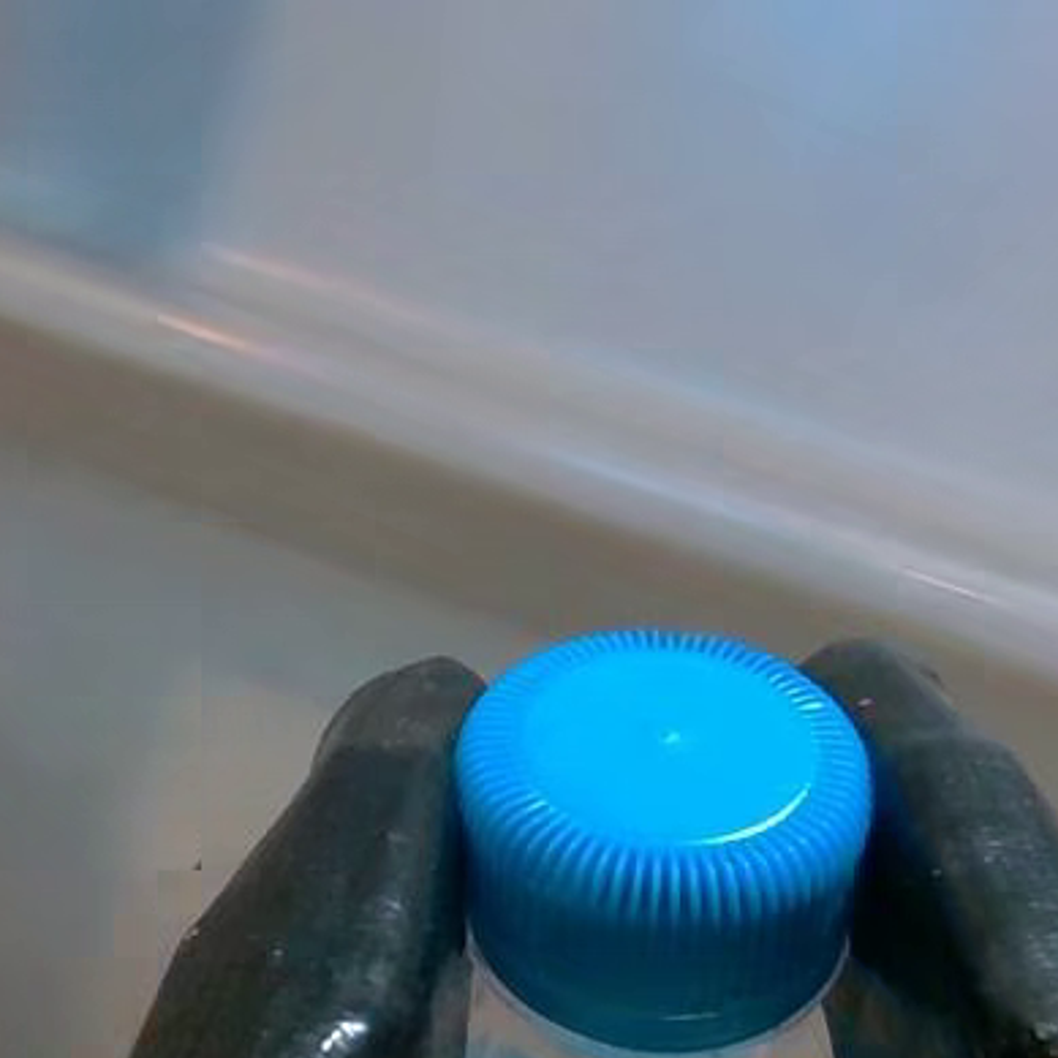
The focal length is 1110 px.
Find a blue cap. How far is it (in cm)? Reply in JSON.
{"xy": [662, 781], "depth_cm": 7.5}
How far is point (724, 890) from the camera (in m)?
0.069
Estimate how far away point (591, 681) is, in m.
0.085
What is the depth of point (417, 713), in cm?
8.2
